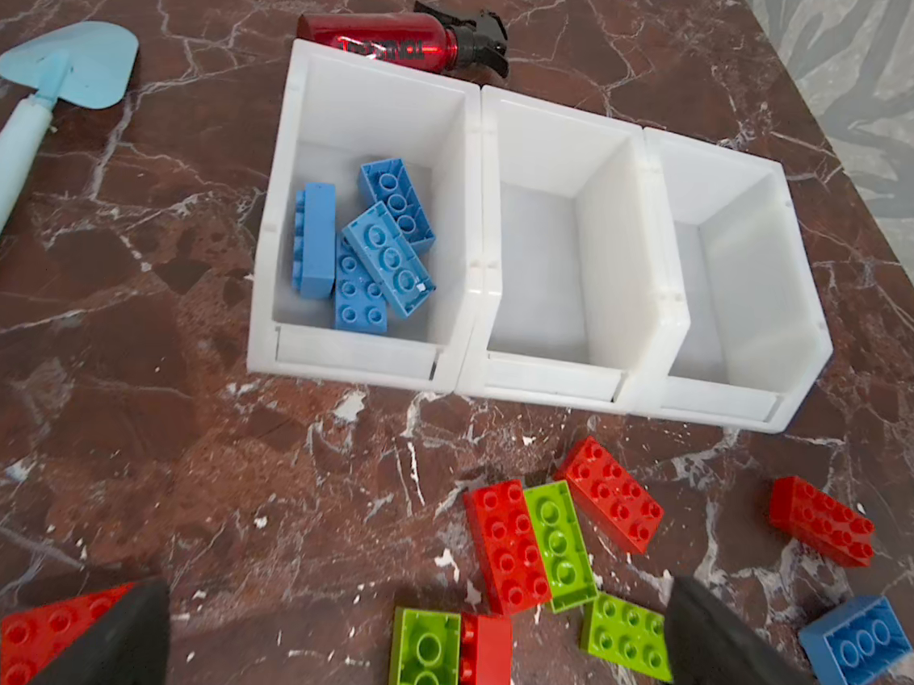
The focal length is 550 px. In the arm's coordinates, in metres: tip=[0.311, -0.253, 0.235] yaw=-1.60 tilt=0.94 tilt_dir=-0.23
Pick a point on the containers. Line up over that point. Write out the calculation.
Containers: pixel (484, 223)
Spot straight below the gripper: (296, 594)
Error right in the image: about 0.082 m
Error up in the image: about 0.177 m
Image right, in the arm's axes = (cos(yaw), sin(yaw)) = (cos(-1.60), sin(-1.60)) = (-0.029, -1.000)
Image up, in the arm's axes = (-sin(yaw), cos(yaw)) = (1.000, -0.029)
Move = error right * image right + error up * image up = 0.082 * (-0.029, -1.000) + 0.177 * (1.000, -0.029) = (0.175, -0.087) m
Target = tip + move = (0.311, -0.253) + (0.175, -0.087) = (0.486, -0.340) m
Distance to move = sqrt(0.175^2 + (-0.087)^2) = 0.195 m
Already lined up (within 0.02 m)? 0.195 >= 0.02, so no
